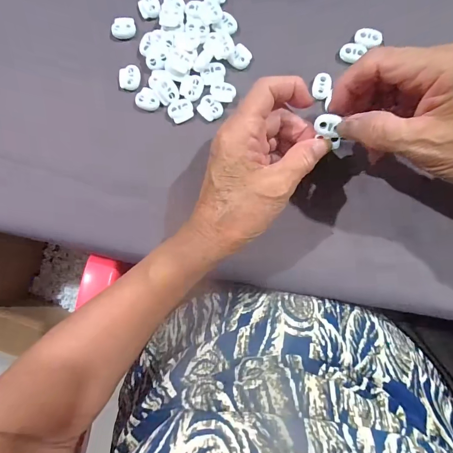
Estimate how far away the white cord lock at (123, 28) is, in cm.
29.4
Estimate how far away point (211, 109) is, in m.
0.276
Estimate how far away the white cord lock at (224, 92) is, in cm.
27.8
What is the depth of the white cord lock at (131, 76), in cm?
29.0
